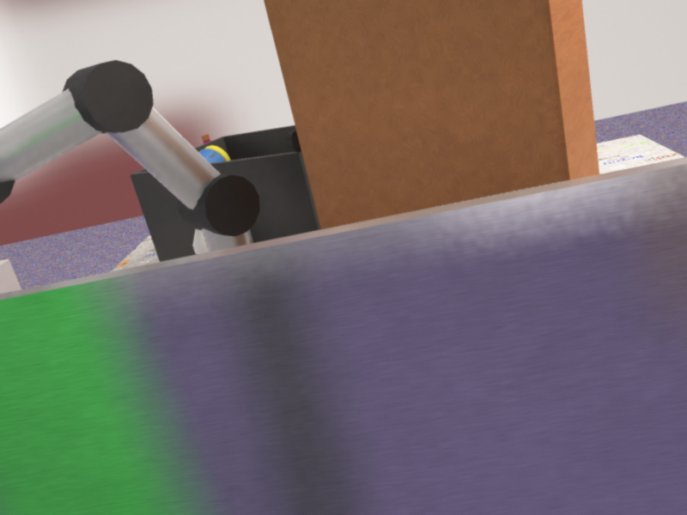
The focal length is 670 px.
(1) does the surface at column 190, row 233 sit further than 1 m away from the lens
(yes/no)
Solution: yes
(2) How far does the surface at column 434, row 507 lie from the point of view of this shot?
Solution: 0.68 m
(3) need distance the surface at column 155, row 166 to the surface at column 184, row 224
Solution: 0.35 m
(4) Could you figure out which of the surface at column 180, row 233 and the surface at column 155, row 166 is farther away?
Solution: the surface at column 180, row 233
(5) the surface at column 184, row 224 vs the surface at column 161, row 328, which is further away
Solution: the surface at column 184, row 224
